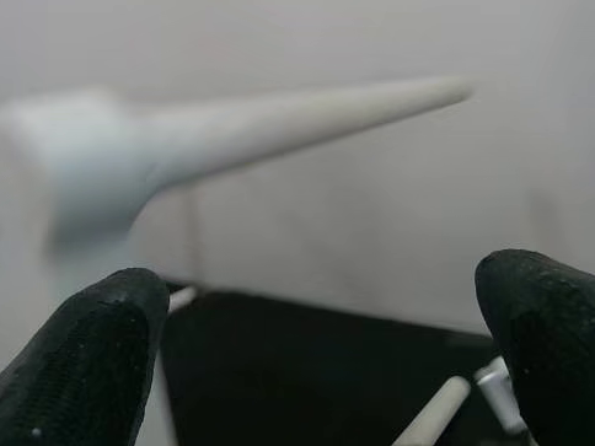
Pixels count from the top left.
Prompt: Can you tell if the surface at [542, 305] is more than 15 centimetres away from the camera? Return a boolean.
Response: False

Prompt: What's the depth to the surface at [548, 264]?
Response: The camera is 8.4 centimetres from the surface at [548, 264].

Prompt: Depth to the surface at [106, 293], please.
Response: I'd estimate 8.2 centimetres.

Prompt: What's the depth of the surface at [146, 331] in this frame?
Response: About 8.6 centimetres from the camera.

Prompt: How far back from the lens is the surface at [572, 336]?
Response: Close to 7.1 centimetres.

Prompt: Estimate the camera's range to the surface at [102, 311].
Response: Approximately 7.6 centimetres.

